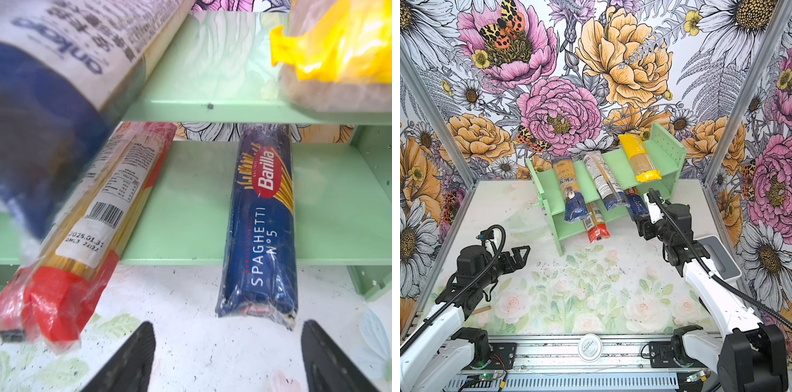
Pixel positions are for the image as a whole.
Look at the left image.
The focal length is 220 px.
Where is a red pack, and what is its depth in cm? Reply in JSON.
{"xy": [83, 244], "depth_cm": 18.5}
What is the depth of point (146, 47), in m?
0.114
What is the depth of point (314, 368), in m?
0.079
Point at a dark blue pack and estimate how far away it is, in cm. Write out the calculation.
Location: (263, 221)
Edges: (229, 219), (294, 228)
Size in the image = √((294 − 229)² + (228 − 219)²) = 66 px
Physical size ≈ 6.0 cm
Distance from the camera = focal length × physical size / size in the image = 220 × 6.0 / 66 = 20.0 cm
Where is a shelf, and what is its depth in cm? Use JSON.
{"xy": [192, 203], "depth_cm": 26.7}
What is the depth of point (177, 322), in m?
0.302
